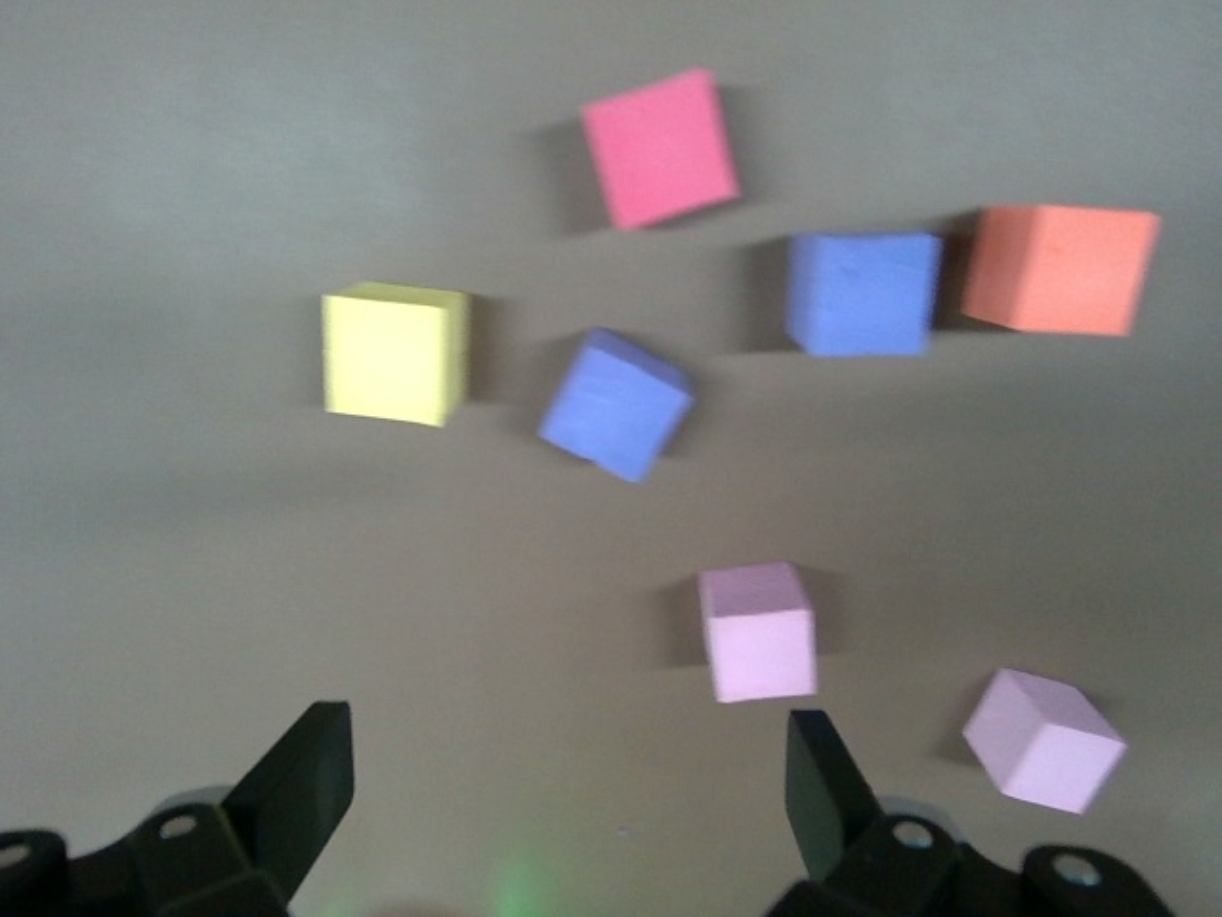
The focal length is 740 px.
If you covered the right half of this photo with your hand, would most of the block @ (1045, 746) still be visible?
no
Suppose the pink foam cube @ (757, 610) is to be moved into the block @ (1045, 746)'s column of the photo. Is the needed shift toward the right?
yes
